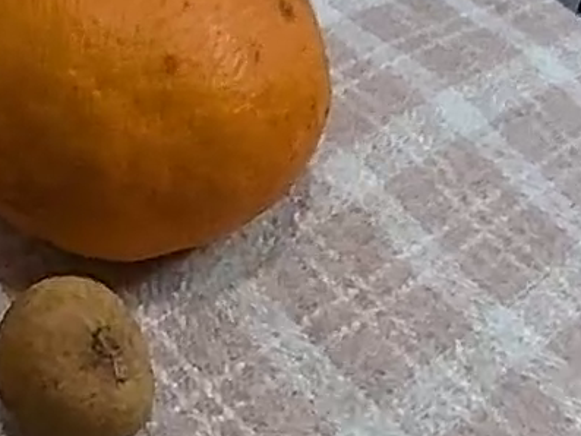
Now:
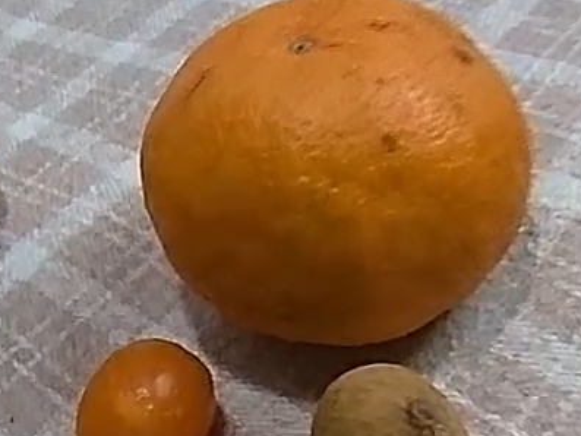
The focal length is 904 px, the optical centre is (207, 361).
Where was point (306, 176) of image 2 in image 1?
[75, 72]
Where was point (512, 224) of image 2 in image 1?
[278, 188]
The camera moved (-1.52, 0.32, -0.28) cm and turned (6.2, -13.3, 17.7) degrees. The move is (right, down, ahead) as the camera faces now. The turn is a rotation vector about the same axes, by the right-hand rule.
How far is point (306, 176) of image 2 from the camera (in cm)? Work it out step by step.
Match in image 1: (75, 72)
Lens distortion: too large to triangulate
Depth: about 14.0 cm
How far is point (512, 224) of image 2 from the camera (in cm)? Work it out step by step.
Match in image 1: (278, 188)
Lens distortion: too large to triangulate
Depth: about 15.5 cm
